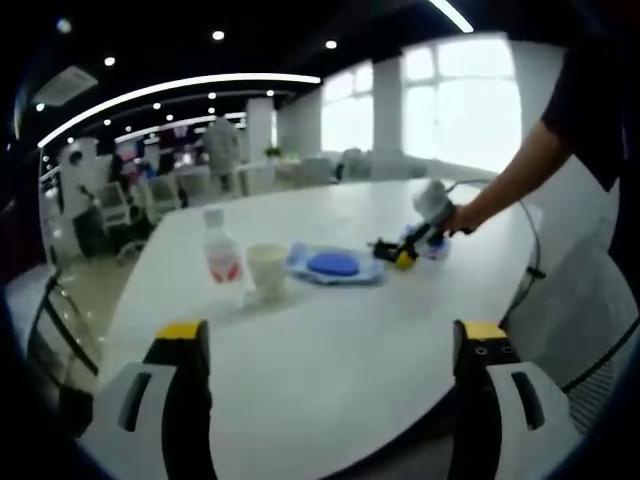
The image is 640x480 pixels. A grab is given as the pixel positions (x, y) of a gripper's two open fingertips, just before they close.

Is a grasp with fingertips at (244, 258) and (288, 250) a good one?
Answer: No

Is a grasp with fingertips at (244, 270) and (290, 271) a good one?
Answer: Yes

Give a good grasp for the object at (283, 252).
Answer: [[243, 271], [293, 264]]

